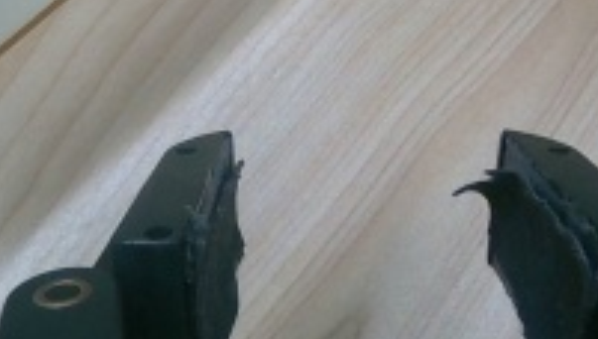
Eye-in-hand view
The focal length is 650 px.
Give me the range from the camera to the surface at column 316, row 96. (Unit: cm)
17.1 cm
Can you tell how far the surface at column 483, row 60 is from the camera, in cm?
17.7 cm
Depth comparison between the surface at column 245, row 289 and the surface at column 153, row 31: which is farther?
The surface at column 153, row 31
